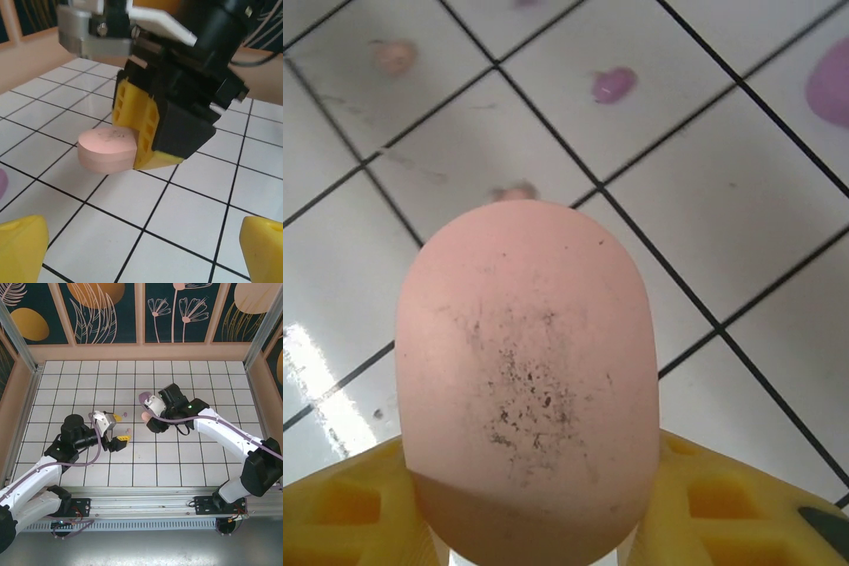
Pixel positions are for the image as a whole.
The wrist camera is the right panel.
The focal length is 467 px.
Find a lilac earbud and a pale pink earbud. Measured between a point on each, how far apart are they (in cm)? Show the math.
Lilac earbud: at (613, 84), depth ≈ 26.2 cm
Pale pink earbud: at (394, 55), depth ≈ 28.7 cm
Gap in the image plane ≈ 13.4 cm
Depth gap = 28.7 − 26.2 = 2.5 cm
Straight-line distance = √(gap in the image plane² + depth gap²) = √(13.4² + 2.5²) = 13.6 cm
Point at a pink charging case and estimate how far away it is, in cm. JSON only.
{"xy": [528, 377], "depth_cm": 6.8}
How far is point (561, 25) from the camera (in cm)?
27.9
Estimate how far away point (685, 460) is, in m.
0.08
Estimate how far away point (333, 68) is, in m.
0.29
